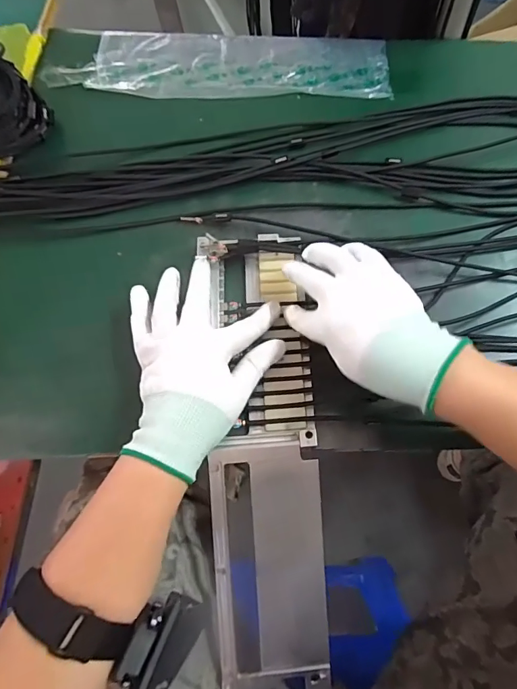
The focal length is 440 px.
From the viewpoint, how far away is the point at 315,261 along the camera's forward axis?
14.06 inches

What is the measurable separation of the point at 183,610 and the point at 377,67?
0.57 meters

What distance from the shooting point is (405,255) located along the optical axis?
41.1 cm

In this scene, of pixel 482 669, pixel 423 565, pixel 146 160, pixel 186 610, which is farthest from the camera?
pixel 423 565

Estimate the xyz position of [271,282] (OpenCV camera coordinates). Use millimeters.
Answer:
(16, -60, 415)

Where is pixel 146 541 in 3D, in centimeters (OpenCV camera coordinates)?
(-7.3, 13.3, 31.6)

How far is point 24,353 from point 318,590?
32.1cm

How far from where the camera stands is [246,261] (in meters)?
0.42

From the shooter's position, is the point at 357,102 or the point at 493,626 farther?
the point at 357,102

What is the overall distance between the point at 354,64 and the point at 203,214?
0.889 feet

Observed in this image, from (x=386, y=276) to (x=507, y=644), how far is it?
319mm

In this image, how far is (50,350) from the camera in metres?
0.41

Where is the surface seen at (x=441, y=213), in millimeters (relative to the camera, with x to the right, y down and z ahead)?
(191, -137, 423)

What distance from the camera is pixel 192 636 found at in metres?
0.31

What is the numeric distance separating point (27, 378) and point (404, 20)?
22.37 inches

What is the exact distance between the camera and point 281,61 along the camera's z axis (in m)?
0.51

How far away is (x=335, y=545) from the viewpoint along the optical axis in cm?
111.7

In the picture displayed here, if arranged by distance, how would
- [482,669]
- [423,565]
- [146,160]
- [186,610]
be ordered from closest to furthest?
[186,610] < [482,669] < [146,160] < [423,565]

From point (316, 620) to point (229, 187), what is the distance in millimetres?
408

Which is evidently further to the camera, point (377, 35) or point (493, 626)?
point (377, 35)

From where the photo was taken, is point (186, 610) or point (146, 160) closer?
point (186, 610)

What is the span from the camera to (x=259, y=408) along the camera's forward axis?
375 millimetres

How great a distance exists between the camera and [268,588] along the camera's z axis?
1.194 ft
